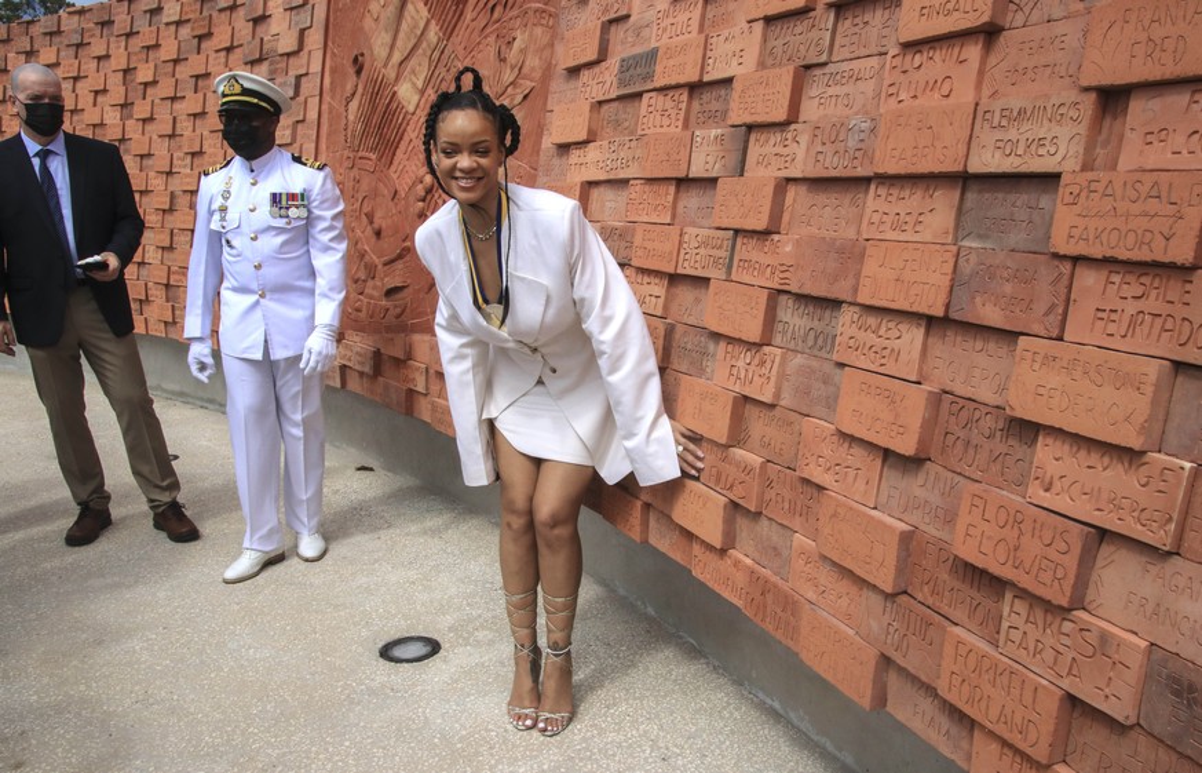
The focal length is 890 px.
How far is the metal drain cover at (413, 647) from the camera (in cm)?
306.8
